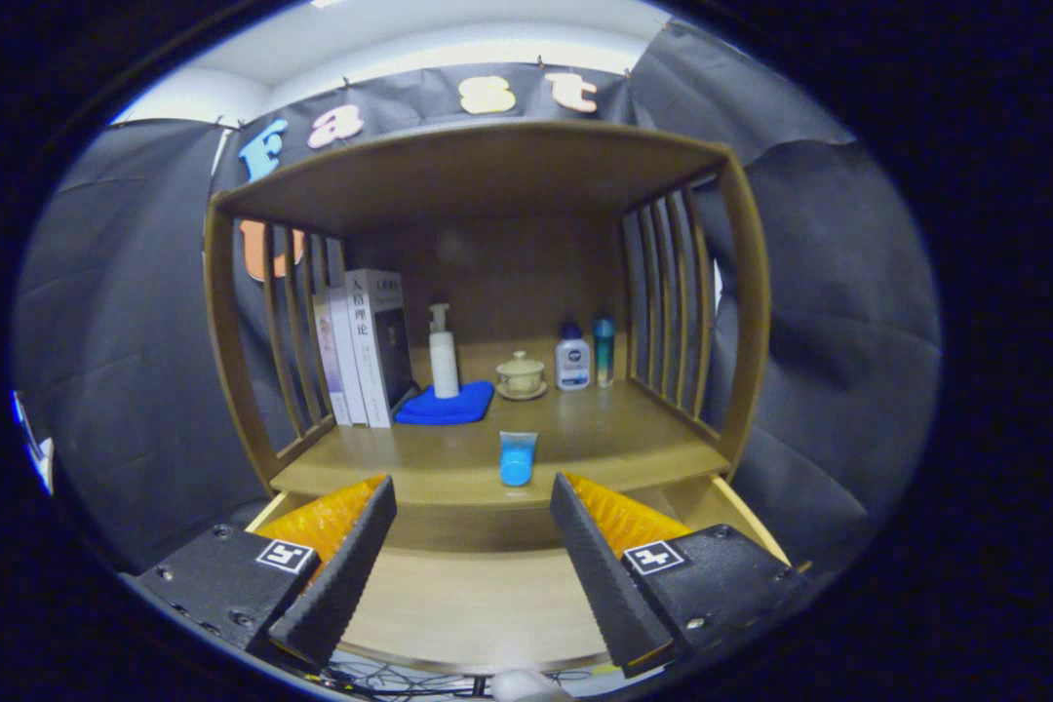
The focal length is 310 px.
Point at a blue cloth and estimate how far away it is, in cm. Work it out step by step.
Position in the image: (426, 410)
Edges: (400, 409), (490, 400)
Size in pixels = √((490 - 400)² + (409 - 400)²) = 90 px
Actual size ≈ 14.5 cm
Depth = focal length × actual size / size in pixels = 310 × 14.5 / 90 = 49.9 cm
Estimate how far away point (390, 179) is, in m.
0.30
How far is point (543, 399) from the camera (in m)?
0.53
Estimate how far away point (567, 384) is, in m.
0.55
